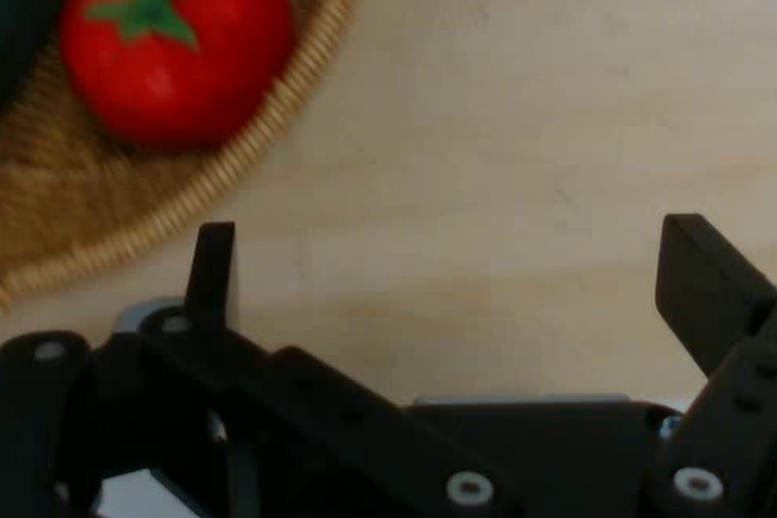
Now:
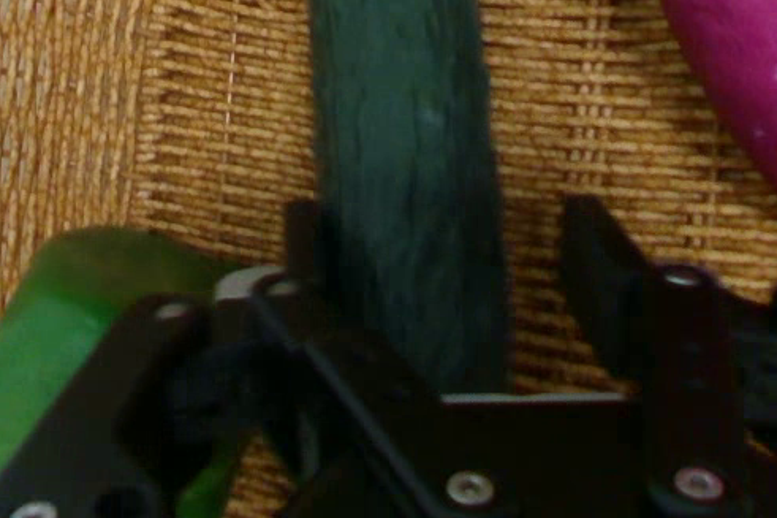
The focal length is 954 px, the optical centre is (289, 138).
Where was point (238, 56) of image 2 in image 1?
out of view
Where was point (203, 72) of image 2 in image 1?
out of view
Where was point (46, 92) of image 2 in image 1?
out of view
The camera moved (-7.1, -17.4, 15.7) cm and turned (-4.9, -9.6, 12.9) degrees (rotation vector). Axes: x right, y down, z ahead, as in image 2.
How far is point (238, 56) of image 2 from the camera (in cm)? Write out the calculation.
In image 1: out of view, so can't triangulate
Estimated depth ≈ 26.1 cm
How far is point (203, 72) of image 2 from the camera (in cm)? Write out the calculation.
In image 1: out of view, so can't triangulate
Estimated depth ≈ 26.4 cm
